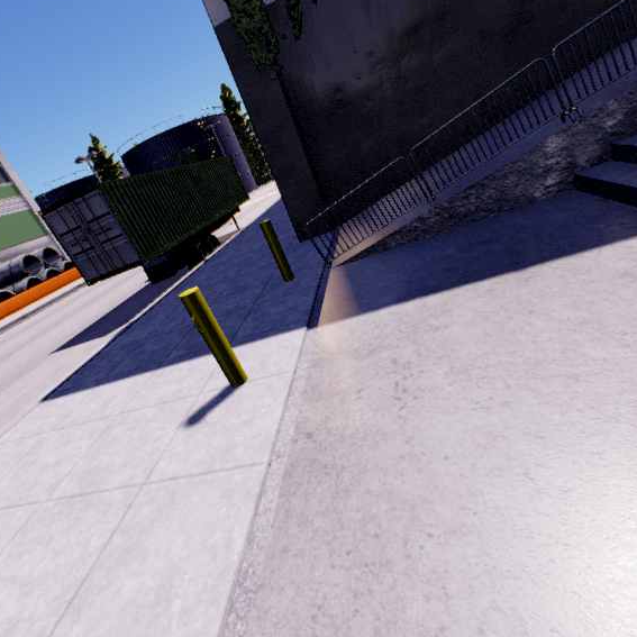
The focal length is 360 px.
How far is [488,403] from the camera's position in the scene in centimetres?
261

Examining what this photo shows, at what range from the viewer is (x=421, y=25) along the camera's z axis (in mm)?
7754

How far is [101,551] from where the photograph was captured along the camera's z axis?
2.63 m

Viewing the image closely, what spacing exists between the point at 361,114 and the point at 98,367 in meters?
7.96

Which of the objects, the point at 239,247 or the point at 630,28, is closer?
the point at 630,28

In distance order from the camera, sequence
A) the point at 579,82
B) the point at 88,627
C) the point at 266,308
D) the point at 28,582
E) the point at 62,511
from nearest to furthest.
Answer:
the point at 88,627 < the point at 28,582 < the point at 62,511 < the point at 266,308 < the point at 579,82

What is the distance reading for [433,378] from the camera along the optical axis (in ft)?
10.1

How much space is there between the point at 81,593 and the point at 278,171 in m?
8.56

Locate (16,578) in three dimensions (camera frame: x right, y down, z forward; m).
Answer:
(-2.36, 2.02, 2.69)

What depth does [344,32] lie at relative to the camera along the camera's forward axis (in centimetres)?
793

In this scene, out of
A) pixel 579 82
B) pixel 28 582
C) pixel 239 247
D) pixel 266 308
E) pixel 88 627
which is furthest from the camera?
pixel 239 247

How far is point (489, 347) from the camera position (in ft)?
10.3

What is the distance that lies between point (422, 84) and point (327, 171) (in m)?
2.78

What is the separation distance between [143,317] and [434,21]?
9.27 metres

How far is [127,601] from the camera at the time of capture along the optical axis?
2188mm

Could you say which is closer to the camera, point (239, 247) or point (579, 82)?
point (579, 82)

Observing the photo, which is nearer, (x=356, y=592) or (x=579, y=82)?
(x=356, y=592)

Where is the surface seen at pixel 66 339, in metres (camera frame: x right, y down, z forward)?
(-8.14, 0.70, 11.34)

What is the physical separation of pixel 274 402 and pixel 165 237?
10.2m

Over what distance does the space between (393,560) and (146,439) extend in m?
2.92

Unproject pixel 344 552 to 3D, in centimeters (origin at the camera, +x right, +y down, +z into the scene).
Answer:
(15, 133, 203)

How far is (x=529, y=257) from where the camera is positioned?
14.1 ft

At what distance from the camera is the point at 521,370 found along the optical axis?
9.13 feet
